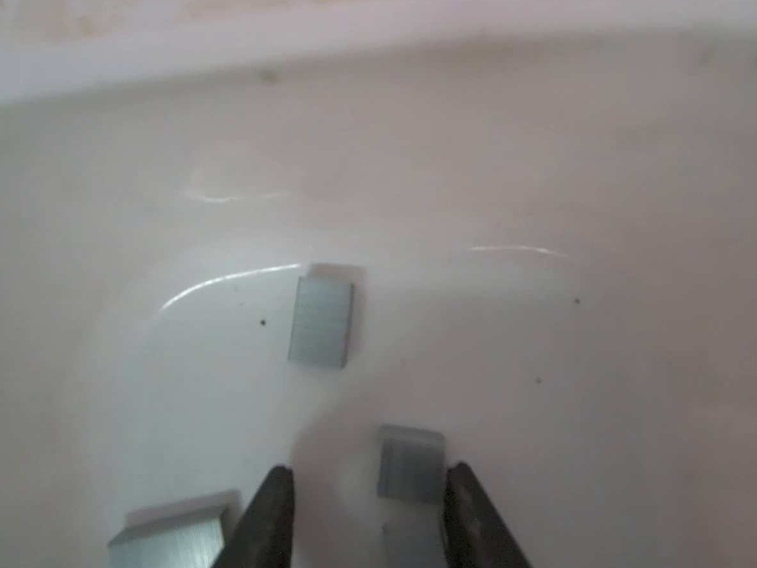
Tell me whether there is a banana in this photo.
No, there is no banana in the photo.
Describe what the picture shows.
Two dark gripper fingers reach into a smooth, white basin-like surface where several small grey metallic-looking blocks and a few dark specks lie.
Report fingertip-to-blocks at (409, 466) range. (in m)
0.012 m
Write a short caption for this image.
Gripper above grey blocks in a white basin
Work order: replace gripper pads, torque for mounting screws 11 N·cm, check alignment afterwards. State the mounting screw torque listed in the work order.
The listed mounting screw torque is 11 N·cm.
